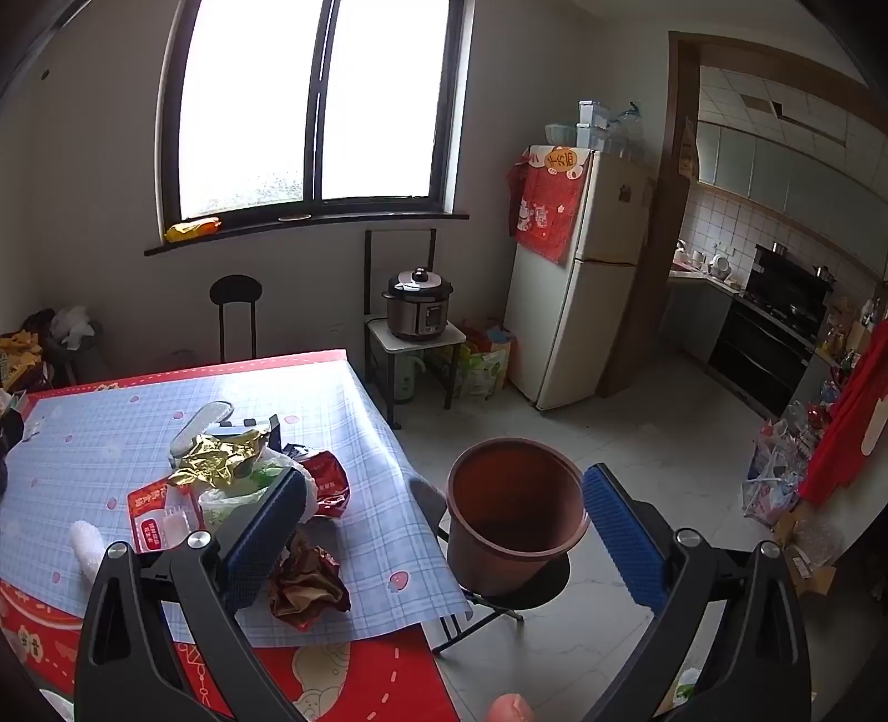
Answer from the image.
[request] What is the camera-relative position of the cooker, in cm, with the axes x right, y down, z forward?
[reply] (-9.9, -29.6, 137.1)
